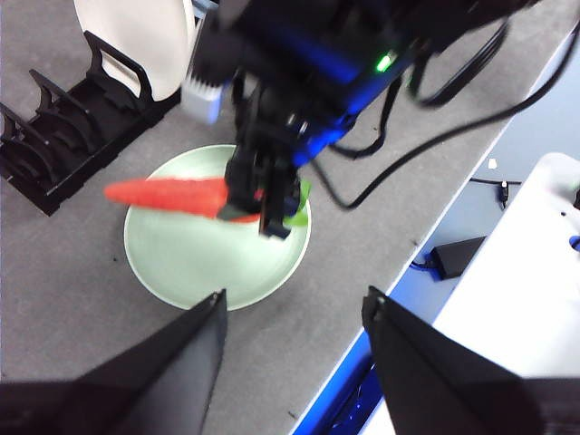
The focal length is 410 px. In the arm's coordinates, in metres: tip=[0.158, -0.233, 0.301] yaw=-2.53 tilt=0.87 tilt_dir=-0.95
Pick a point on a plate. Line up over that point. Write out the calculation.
Plate: pixel (184, 256)
Going straight down, the gripper lands at: (302, 398)
Offset right in the picture ≈ -0.127 m
Offset up in the picture ≈ 0.143 m
Picture right, in the arm's axes = (cos(yaw), sin(yaw)) = (cos(-2.53), sin(-2.53)) = (-0.819, -0.574)
Picture up, in the arm's axes = (-sin(yaw), cos(yaw)) = (0.574, -0.819)
Move = offset right · picture right + offset up · picture up = -0.127 · (-0.819, -0.574) + 0.143 · (0.574, -0.819) = (0.186, -0.044) m
Goal = tip + move = (0.158, -0.233) + (0.186, -0.044) = (0.344, -0.277) m
Length of the move = √(0.186² + (-0.044)²) = 0.191 m
Lined up before moving (within 0.02 m)? 0.191 ≥ 0.02, so no
